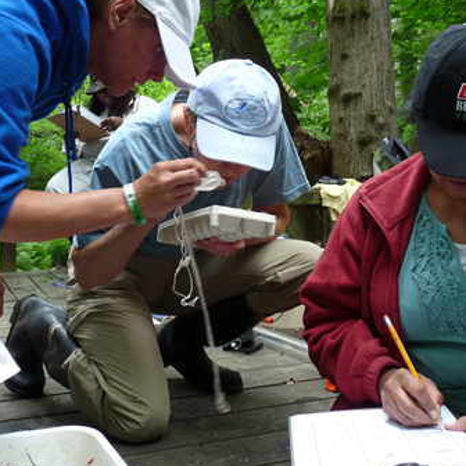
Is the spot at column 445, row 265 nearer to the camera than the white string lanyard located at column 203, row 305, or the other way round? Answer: It looks like the spot at column 445, row 265 is nearer.
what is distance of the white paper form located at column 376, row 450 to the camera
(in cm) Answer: It's roughly 114.3 centimeters from the lens.
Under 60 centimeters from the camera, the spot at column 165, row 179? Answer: no
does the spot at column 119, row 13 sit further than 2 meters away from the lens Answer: no
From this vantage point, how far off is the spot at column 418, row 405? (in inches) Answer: 47.0 inches or so.
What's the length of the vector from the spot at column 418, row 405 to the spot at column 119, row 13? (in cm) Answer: The distance is about 61.4 centimeters.
